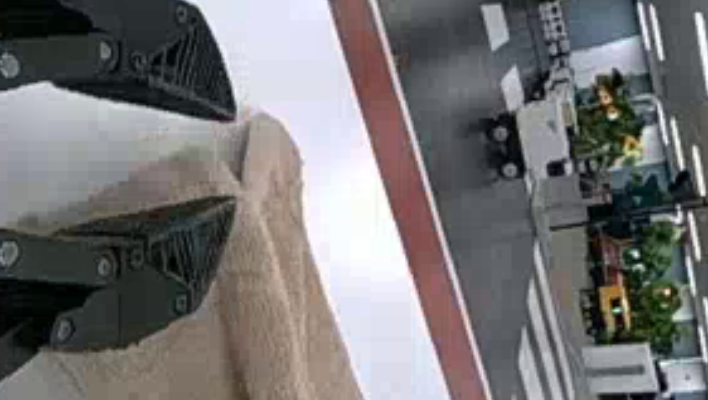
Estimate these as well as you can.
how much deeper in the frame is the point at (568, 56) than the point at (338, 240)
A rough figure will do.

1354cm

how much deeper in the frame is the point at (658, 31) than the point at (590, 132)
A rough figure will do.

216cm

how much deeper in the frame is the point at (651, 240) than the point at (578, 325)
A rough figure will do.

447cm

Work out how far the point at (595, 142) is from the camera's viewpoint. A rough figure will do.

834cm

